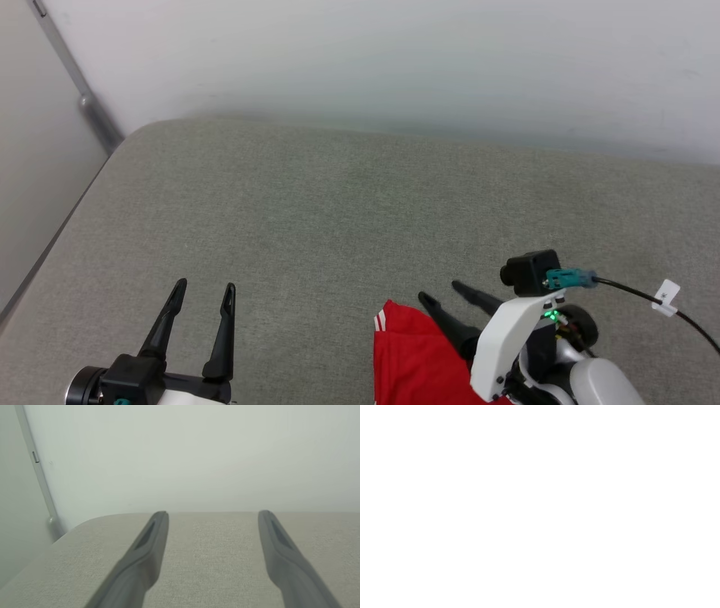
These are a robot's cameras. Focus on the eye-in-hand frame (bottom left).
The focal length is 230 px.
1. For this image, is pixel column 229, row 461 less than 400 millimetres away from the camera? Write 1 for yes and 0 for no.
0
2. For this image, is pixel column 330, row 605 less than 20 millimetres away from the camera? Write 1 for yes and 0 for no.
0
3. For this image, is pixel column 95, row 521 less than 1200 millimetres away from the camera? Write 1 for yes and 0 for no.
1
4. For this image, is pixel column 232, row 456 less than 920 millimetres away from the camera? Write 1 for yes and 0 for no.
1
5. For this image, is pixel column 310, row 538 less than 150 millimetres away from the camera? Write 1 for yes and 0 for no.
0
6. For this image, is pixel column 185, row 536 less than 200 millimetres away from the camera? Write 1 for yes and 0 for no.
0
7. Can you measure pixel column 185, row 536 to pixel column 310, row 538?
232 millimetres or so.
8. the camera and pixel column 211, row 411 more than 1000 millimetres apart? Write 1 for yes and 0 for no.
0
